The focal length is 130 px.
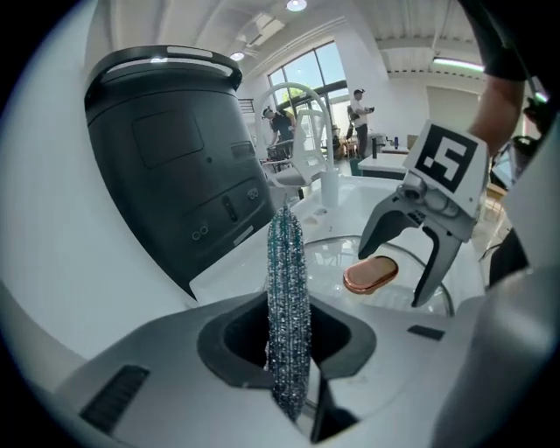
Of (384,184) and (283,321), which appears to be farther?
(384,184)

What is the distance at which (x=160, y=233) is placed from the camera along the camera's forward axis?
0.25 meters

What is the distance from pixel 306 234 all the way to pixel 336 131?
16.522 ft

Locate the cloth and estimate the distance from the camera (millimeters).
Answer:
(287,298), 66 millimeters

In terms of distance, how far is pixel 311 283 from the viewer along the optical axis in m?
0.25

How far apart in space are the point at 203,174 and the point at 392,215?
42.0 centimetres

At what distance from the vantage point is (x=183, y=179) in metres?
0.27

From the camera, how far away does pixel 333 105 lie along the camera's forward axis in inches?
143.41

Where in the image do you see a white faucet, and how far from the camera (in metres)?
(329, 188), 0.395 metres

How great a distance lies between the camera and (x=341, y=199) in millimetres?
455

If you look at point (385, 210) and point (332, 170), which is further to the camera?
point (332, 170)

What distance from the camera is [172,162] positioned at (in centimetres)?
24.4

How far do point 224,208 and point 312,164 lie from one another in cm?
88.3

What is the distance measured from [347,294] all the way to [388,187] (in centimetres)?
48.2

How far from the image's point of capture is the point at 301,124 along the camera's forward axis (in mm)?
796

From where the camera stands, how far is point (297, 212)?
39.8 cm

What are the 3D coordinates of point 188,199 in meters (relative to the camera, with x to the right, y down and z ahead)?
(-0.238, -0.059, 0.292)

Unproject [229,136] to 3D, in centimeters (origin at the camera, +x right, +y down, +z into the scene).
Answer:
(-16.9, -28.2, 36.5)

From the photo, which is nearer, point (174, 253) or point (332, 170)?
point (174, 253)
